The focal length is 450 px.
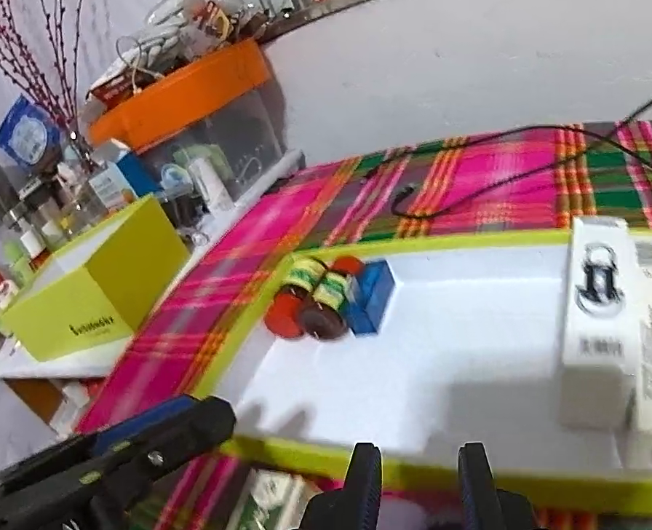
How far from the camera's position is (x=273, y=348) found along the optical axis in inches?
12.22

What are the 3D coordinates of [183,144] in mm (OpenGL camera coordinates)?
(-218, 183, -638)

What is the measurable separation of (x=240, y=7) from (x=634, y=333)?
2.259 feet

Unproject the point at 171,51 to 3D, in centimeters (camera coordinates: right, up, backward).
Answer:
(-23.3, 30.8, -56.8)

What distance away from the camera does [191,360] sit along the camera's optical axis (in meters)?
0.354

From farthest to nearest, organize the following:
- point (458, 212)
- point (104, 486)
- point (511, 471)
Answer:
point (458, 212)
point (511, 471)
point (104, 486)

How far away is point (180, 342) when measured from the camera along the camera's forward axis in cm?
38.8

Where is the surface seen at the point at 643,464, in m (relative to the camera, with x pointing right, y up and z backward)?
(0.120, -0.074, -0.127)

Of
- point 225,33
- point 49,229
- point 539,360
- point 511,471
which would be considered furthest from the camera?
point 49,229

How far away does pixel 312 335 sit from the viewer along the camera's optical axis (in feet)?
0.950

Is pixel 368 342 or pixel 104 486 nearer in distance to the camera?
pixel 104 486

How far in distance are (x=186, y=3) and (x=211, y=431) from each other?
2.228 ft

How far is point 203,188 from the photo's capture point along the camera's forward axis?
0.622 m

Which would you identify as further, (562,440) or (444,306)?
(444,306)

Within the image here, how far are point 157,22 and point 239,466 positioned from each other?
2.045 ft

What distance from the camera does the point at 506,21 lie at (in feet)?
1.767

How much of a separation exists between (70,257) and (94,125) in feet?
0.690

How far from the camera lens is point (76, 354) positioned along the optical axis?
0.506 m

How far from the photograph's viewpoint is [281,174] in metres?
0.719

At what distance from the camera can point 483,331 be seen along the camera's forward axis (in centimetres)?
23.5

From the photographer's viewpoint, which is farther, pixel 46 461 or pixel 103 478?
pixel 46 461

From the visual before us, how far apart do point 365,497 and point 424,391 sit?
0.445 ft

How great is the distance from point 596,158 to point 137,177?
2.014ft
